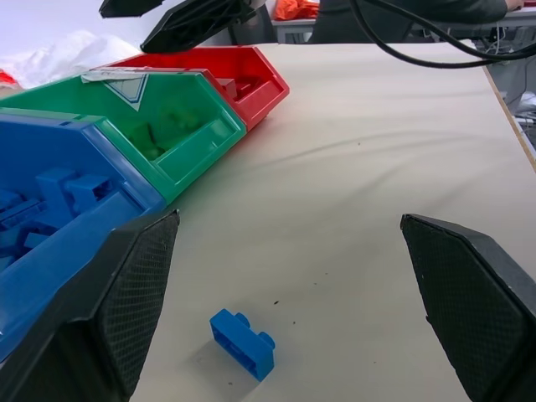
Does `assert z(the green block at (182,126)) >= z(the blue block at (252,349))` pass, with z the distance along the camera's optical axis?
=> Yes.
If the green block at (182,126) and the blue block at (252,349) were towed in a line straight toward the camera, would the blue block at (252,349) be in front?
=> Yes.
